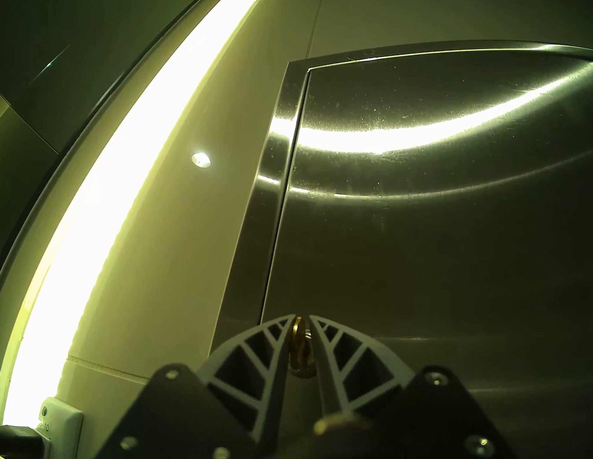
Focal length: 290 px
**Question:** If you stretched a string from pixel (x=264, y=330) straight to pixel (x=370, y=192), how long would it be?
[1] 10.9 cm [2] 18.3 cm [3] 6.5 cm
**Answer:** [1] 10.9 cm

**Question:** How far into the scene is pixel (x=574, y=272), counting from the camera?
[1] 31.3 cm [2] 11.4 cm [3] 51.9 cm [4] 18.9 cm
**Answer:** [2] 11.4 cm

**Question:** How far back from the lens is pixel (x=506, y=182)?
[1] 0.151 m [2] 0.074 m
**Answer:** [1] 0.151 m

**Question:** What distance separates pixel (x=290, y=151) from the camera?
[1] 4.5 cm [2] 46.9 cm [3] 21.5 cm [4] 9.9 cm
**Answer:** [3] 21.5 cm

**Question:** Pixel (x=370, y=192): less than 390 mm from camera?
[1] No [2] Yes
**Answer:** [2] Yes

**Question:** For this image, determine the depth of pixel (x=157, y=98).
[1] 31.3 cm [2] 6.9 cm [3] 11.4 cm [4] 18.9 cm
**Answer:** [1] 31.3 cm

